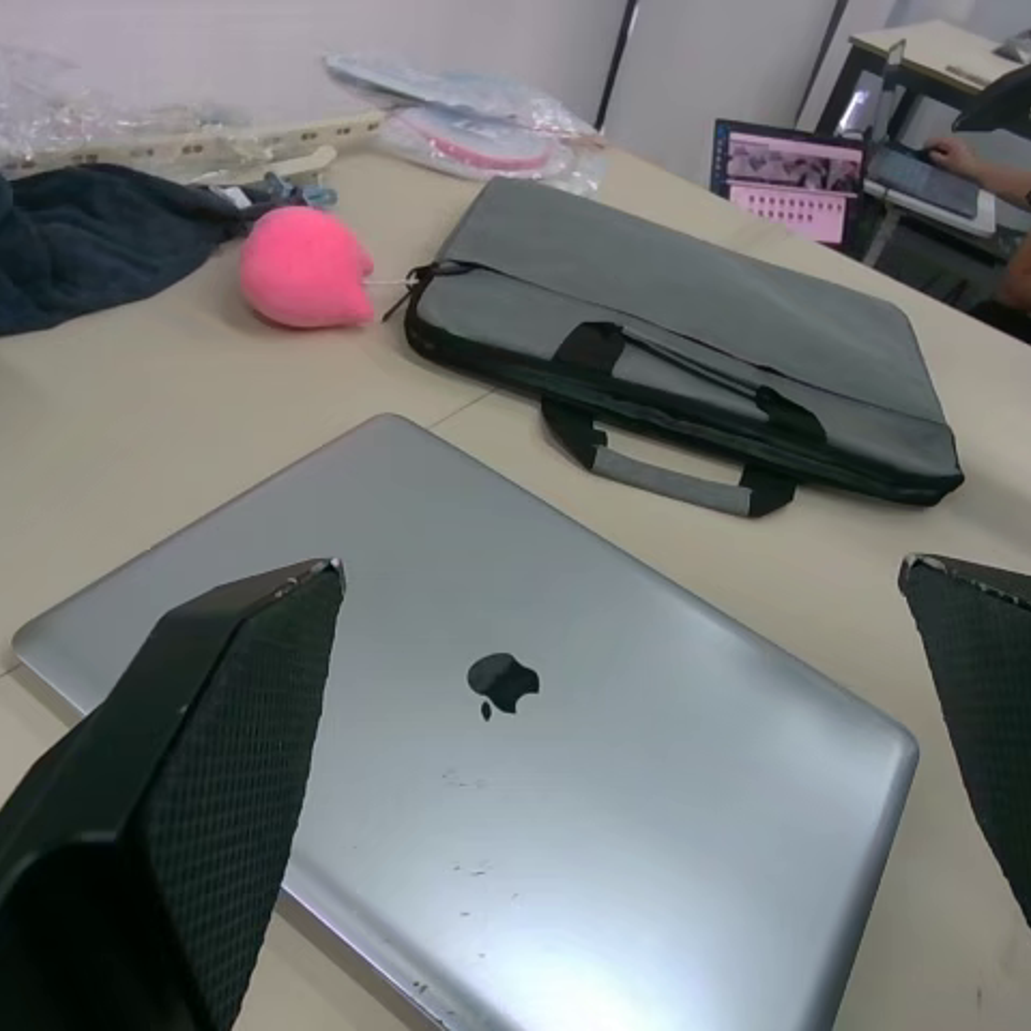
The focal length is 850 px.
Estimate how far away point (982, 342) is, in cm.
83.2
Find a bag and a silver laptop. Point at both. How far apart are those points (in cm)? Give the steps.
Bag: at (651, 331), depth: about 58.4 cm
Silver laptop: at (593, 810), depth: about 32.2 cm
Offset in the image plane: about 24.3 cm
Depth offset = 58.4 - 32.2 = 26.2 cm
Distance = sqrt(offset in the image plane^2 + depth offset^2) = sqrt(24.3^2 + 26.2^2) = 35.7 cm
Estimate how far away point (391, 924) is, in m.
0.277
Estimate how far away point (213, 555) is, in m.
0.375
